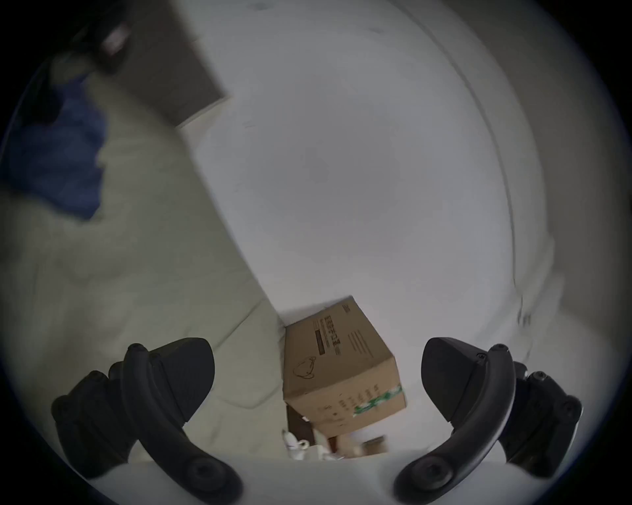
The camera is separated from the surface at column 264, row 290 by 1.11m.
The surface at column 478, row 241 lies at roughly 1.22m from the camera.
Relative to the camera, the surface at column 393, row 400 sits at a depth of 0.69m.
